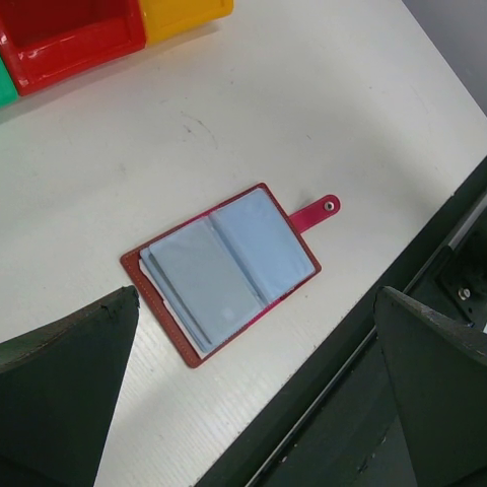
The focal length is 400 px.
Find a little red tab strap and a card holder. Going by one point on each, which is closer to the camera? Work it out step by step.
Little red tab strap: at (323, 208), depth ≈ 39.6 cm
Card holder: at (214, 273), depth ≈ 32.8 cm
Comparison: 32.8 < 39.6
Closer: card holder
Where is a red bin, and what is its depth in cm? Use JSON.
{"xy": [48, 41], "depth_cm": 28.4}
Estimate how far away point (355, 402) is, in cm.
35.9
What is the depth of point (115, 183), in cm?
32.0
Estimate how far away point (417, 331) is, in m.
0.110
